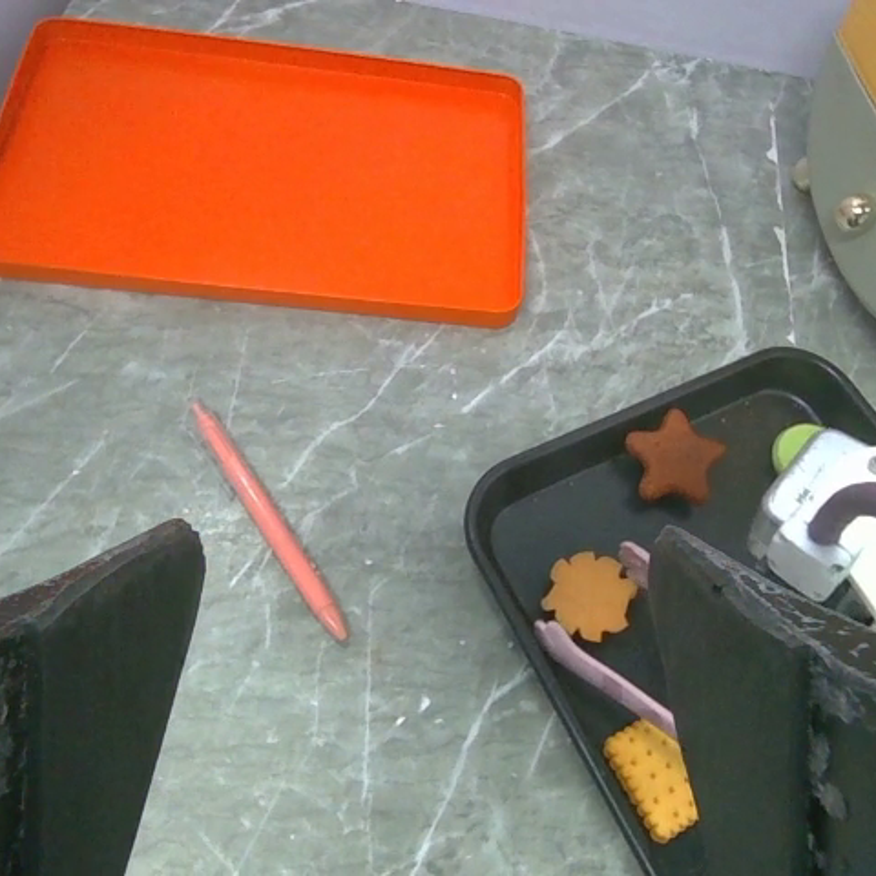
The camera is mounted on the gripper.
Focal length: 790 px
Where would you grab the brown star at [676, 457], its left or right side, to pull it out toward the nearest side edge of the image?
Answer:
Right
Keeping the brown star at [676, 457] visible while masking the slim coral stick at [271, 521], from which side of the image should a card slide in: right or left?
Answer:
Left
